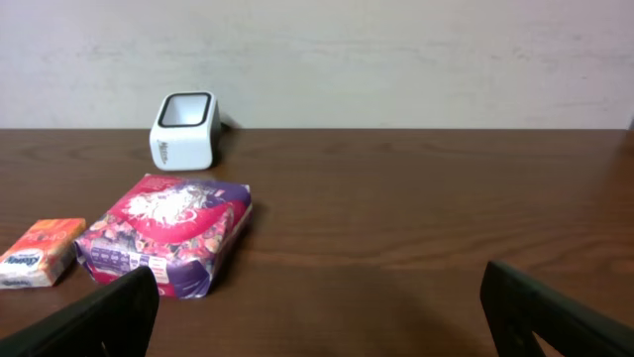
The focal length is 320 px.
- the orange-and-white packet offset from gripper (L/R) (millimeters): 256 to the left
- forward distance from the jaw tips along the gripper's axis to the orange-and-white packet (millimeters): 162
